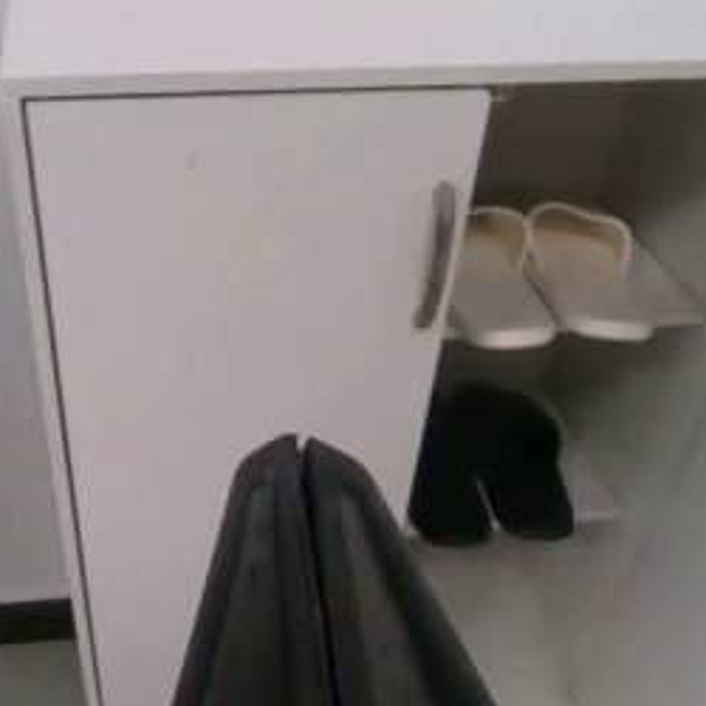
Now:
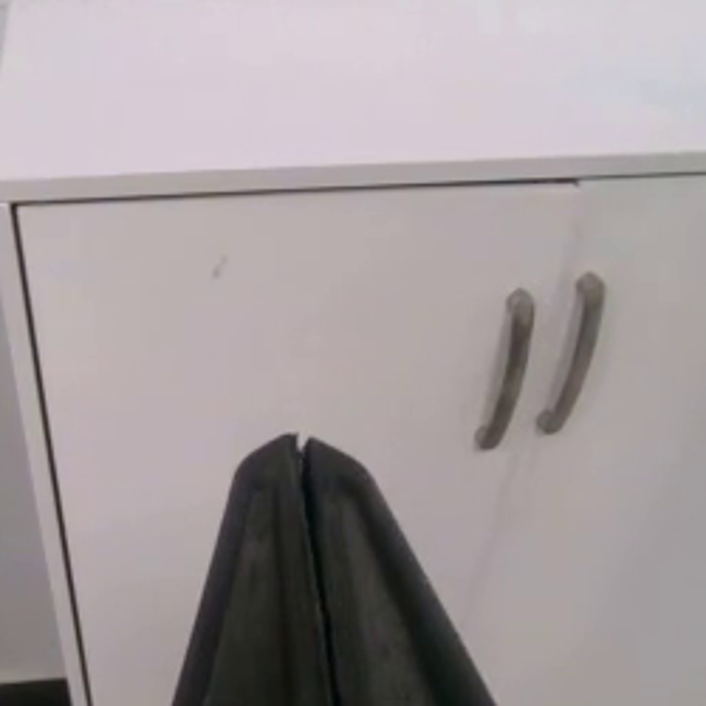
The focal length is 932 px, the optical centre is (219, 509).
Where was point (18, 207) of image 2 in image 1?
[27, 103]
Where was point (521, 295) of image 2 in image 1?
[444, 186]
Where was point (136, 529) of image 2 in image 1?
[124, 400]
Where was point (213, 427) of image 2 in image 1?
[188, 305]
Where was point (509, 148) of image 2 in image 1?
[428, 59]
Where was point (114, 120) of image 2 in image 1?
[105, 38]
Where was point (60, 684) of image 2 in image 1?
[61, 602]
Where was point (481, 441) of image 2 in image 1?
[418, 321]
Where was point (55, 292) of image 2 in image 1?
[56, 177]
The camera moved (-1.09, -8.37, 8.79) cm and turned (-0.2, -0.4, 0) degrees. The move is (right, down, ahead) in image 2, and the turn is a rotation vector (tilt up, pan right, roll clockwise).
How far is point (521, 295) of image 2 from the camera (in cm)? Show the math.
Match in image 1: (444, 186)
Lens distortion: small
Corrected for the turn = (444, 186) rotated by (0.2, 0.4, 0) degrees = (451, 182)
Shift in y = 182 - 295 = -113 px
Pixels from centre = 182 - 509 = -327 px
Depth = (focal length * move down - pixels from centre * move ahead) / shift = (932 * (-8.37) - (-327) * 8.79) / (-113) = (-7800.84 - (-2874.33)) / (-113) = -4926.51 / (-113) = 43.6 cm
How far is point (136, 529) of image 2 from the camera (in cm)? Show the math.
Match in image 1: (124, 400)
Lens distortion: small
Corrected for the turn = (124, 400) rotated by (0.2, 0.4, 0) degrees = (131, 397)
Shift in y = 397 - 529 = -132 px
Pixels from centre = 397 - 509 = -112 px
Depth = (focal length * move down - pixels from centre * move ahead) / shift = (932 * (-8.37) - (-112) * 8.79) / (-132) = (-7800.84 - (-984.48)) / (-132) = -6816.36 / (-132) = 51.6 cm
